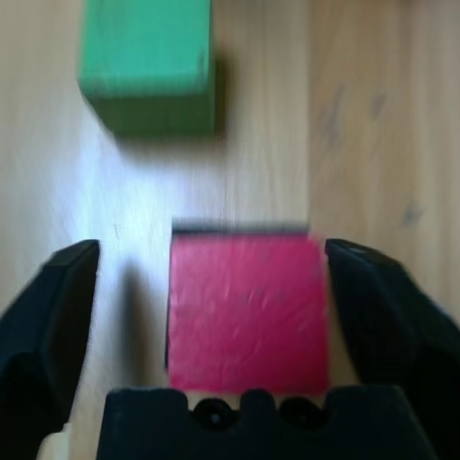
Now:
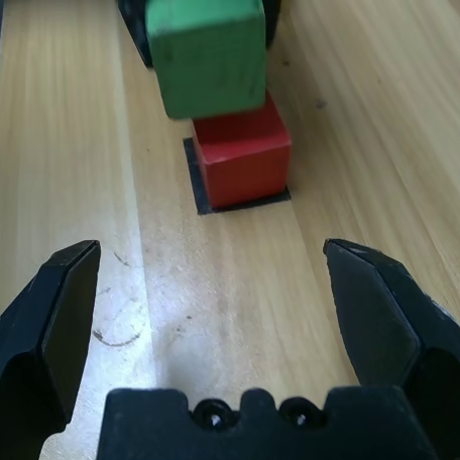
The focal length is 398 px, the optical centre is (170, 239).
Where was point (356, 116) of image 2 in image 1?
[455, 247]
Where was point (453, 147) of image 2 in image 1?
out of view
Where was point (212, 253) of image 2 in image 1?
hidden
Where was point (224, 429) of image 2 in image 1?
on the gripper
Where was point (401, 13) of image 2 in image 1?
out of view
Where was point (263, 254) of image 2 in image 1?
out of view
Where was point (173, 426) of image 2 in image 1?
on the gripper
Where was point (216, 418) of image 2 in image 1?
on the gripper
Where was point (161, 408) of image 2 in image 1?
on the gripper
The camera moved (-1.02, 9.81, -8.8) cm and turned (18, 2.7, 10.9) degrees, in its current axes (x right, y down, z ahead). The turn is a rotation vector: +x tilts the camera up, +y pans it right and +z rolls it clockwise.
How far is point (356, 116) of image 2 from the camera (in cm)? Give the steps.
Same point in image 1: (455, 247)
Lens distortion: too large to triangulate
Estimated depth ≈ 22.5 cm
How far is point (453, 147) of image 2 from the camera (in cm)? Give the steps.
Same point in image 1: out of view, so can't triangulate
Estimated depth ≈ 20.7 cm
